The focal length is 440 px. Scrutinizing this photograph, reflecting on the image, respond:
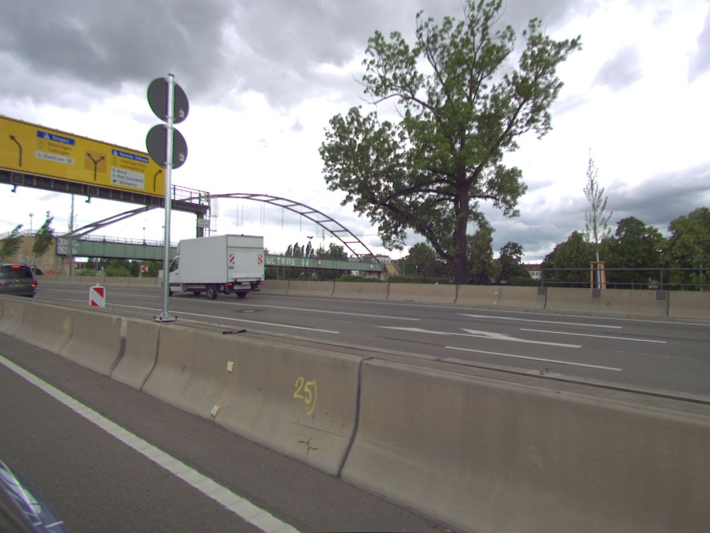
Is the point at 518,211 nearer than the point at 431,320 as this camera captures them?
No

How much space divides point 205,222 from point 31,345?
23.7 meters

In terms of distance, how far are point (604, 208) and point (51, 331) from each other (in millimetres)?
20358

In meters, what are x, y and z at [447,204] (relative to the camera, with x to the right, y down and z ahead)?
(6.19, -4.00, 29.45)

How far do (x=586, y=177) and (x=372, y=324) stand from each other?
14117 millimetres

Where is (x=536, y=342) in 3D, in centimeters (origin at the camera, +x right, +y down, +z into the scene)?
(362, 147, 870)

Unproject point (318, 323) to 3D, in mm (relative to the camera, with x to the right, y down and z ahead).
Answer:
(-984, 1512, 12091)

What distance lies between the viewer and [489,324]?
11.6 metres

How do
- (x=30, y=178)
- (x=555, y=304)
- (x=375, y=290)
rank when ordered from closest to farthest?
(x=555, y=304)
(x=375, y=290)
(x=30, y=178)

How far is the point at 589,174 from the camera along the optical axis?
1997 centimetres

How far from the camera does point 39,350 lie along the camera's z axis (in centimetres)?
831

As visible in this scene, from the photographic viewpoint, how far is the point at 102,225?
62902 millimetres

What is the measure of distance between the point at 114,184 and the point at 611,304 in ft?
84.7

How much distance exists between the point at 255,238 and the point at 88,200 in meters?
12.8

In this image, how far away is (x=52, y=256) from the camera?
57473 millimetres

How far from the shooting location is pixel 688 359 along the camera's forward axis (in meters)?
6.97

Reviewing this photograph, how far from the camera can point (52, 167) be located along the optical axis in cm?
2347

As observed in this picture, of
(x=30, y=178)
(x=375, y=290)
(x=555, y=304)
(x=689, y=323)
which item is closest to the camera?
(x=689, y=323)

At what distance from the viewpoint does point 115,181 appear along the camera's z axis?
2605 cm

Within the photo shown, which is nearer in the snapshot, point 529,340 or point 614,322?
point 529,340

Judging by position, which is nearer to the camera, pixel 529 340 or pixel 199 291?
pixel 529 340

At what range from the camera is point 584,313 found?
1339cm

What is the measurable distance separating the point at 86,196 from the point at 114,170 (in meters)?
2.36
